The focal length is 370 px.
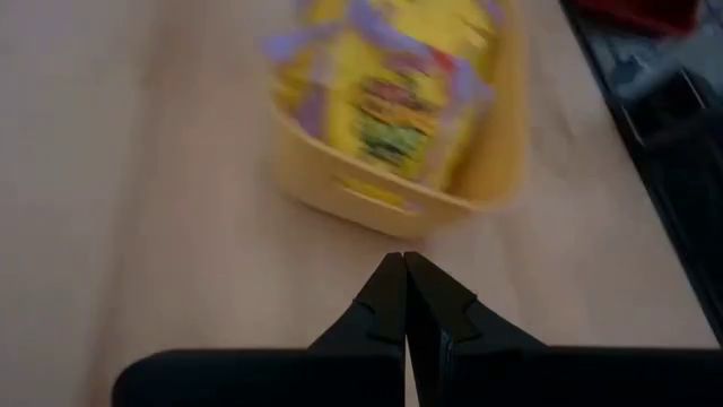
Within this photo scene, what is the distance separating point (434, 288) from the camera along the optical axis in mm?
80

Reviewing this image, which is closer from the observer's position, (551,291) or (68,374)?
(68,374)

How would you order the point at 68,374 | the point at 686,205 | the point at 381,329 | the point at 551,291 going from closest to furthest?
the point at 381,329 → the point at 68,374 → the point at 551,291 → the point at 686,205

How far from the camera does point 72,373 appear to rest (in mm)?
117

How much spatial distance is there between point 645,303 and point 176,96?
29.0cm

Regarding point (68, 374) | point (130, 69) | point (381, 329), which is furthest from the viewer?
point (130, 69)

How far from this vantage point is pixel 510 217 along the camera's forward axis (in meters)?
0.215

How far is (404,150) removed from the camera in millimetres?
153

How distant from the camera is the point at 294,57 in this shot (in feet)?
0.510

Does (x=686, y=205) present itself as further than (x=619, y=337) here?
Yes

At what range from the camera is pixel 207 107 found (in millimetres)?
177

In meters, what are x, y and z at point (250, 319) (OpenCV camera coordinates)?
(-0.044, 0.044, 0.142)

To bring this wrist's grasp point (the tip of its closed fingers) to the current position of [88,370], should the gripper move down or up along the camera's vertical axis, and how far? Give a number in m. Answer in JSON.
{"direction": "down", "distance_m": 0.034}

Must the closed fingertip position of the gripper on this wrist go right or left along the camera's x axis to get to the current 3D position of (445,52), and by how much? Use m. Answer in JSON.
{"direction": "right", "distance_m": 0.029}

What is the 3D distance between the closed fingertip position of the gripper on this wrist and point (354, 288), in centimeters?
5.8

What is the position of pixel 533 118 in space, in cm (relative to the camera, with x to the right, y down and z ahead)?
(12.5, -6.5, 26.7)

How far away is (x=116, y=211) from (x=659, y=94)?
1.187 ft

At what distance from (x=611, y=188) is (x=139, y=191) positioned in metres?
0.296

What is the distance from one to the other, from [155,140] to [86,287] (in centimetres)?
6.7

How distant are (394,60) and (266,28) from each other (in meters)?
0.098

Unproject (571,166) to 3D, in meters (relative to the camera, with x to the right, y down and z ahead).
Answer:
(0.147, -0.029, 0.258)

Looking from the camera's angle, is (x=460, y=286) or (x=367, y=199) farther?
(x=367, y=199)

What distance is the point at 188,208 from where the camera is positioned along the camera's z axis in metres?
0.153

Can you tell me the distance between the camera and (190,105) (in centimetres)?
17.4

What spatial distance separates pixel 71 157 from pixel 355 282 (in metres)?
0.127

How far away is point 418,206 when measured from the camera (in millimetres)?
140

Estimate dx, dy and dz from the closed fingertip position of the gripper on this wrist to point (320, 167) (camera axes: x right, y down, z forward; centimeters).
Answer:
(-2.6, -3.4, 2.6)
